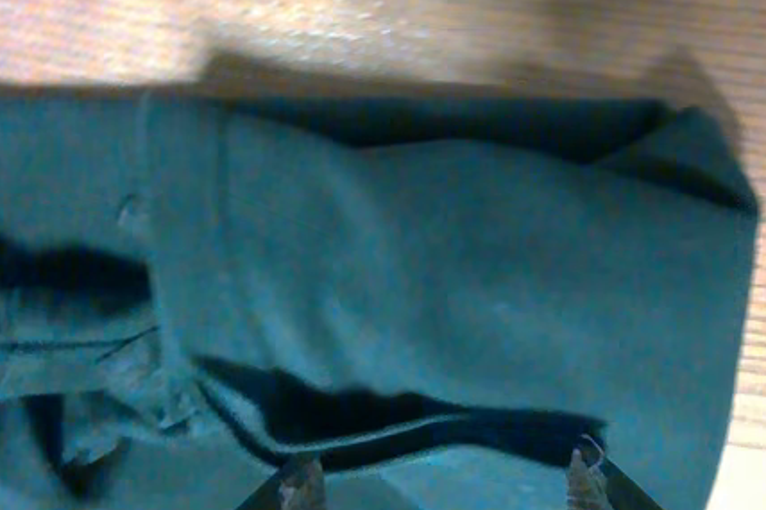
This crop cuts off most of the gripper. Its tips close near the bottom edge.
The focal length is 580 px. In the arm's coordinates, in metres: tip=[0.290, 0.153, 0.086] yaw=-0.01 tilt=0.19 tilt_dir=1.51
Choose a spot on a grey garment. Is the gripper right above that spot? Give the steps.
Grey garment: at (460, 267)
Going straight down, the gripper lands at: (440, 362)
Gap right in the picture ~ 0.005 m
Gap up in the picture ~ 0.025 m
Picture right, in the arm's axes = (cos(yaw), sin(yaw)) = (cos(-0.01), sin(-0.01)) = (1.000, -0.010)
Picture up, in the arm's axes = (-sin(yaw), cos(yaw)) = (0.010, 1.000)
Move = gap right * picture right + gap up * picture up = 0.005 * (1.000, -0.010) + 0.025 * (0.010, 1.000) = (0.005, 0.025) m
Goal = tip + move = (0.290, 0.153) + (0.005, 0.025) = (0.295, 0.178) m
Length of the move = sqrt(0.005**2 + 0.025**2) = 0.025 m
Lined up (within 0.02 m)? 0.025 >= 0.02, so no
